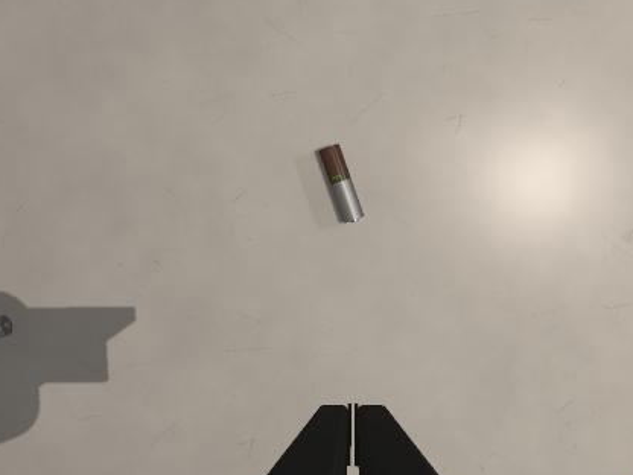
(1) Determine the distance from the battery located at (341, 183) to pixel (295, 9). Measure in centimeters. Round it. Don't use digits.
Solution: Twelve centimetres
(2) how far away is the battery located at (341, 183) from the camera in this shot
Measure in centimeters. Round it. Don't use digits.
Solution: Forty-one centimetres
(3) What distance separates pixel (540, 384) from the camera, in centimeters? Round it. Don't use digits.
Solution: Forty-three centimetres
